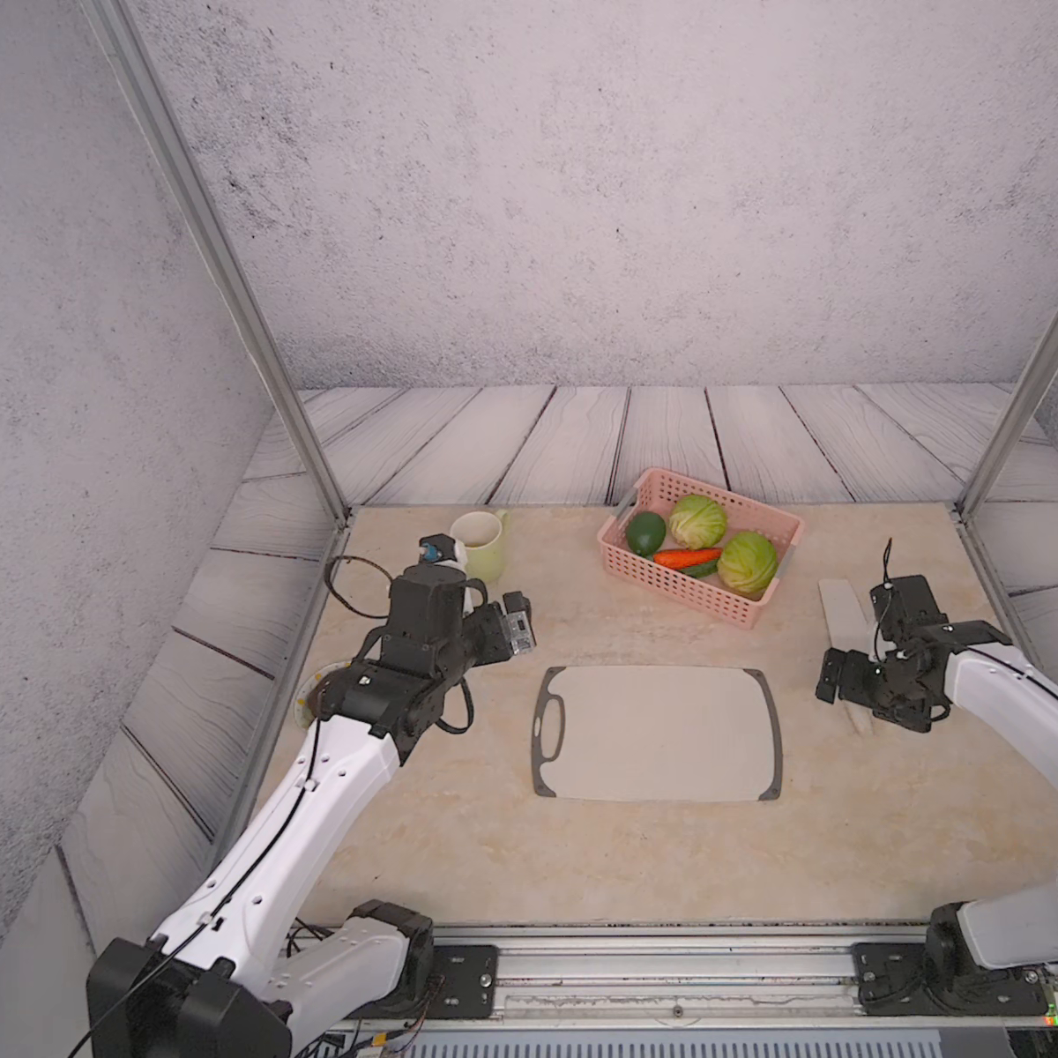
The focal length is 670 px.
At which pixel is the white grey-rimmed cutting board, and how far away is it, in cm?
(705, 733), 94.7 cm
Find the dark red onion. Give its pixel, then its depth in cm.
(316, 696), 91.9 cm
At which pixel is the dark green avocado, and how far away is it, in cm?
(644, 534), 114.9 cm
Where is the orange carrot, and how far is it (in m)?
(672, 560), 1.128 m
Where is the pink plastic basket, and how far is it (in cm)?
(653, 491), 121.6 cm
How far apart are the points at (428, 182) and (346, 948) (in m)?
0.863
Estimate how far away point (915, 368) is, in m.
1.057
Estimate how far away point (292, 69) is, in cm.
75.9
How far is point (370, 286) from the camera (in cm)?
95.4
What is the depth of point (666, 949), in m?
0.779
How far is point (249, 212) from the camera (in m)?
0.876
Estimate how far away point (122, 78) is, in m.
0.737
